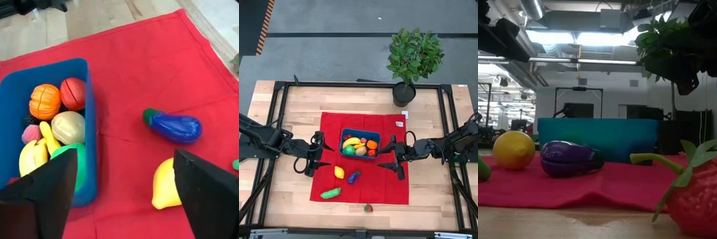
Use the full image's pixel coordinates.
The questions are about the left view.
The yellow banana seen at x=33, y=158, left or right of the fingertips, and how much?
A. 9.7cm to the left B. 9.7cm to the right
A. 9.7cm to the left
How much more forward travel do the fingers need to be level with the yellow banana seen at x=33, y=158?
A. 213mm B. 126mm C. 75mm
B. 126mm
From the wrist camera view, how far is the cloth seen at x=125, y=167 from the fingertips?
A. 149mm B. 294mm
A. 149mm
